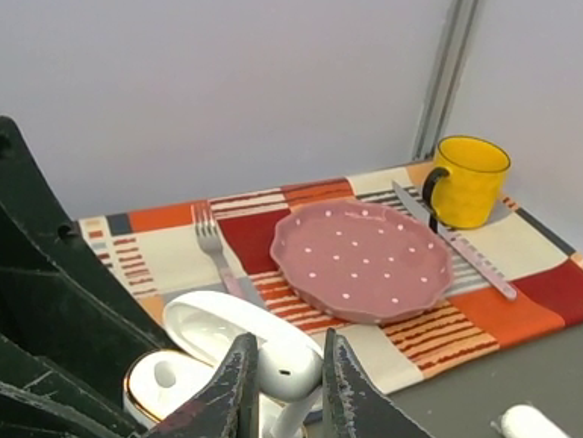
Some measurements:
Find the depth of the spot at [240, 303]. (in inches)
7 in.

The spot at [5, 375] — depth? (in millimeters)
151 mm.

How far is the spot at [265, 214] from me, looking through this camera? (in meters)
0.70 m.

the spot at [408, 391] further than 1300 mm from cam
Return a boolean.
False

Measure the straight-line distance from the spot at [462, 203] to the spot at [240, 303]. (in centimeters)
58 cm.

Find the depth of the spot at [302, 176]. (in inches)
32 in.

